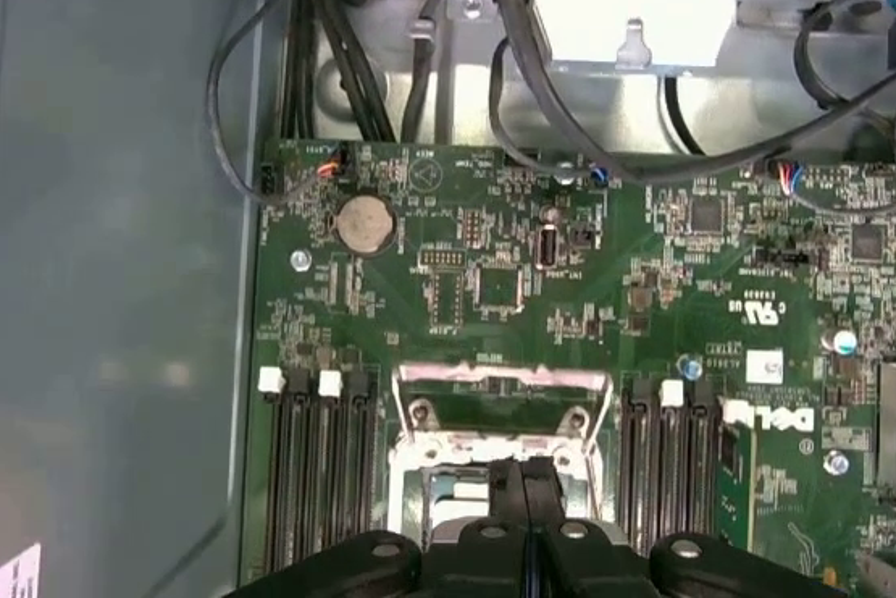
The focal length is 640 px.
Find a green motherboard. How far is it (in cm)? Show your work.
Pixel: (688, 340)
Edges: (254, 361), (880, 372)
Span in the image = √((880 − 254)² + (372 − 361)²) = 626 px
Real span ≈ 22.5 cm
Distance = focal length × real span / span in the image = 640 × 22.5 / 626 = 23.0 cm
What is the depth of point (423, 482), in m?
0.224
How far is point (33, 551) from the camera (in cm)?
12.8
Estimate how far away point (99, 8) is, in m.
0.143
